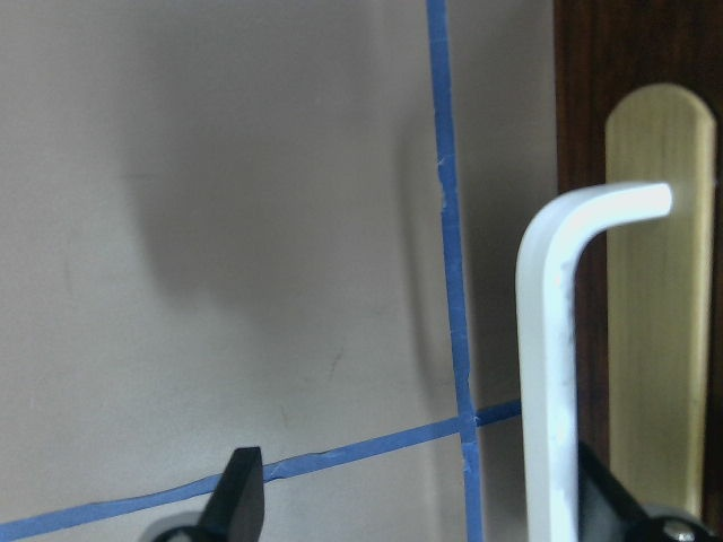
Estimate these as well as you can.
depth from camera for the pale bent metal handle located at <543, 374>
No need to be exact.
14cm, roughly.
depth from camera for pixel <150, 94>
No need to be exact.
22cm, roughly.
depth from camera for pixel <302, 92>
No need to be exact.
24cm, roughly.
depth from camera for pixel <264, 192>
No need to be exact.
24cm, roughly.
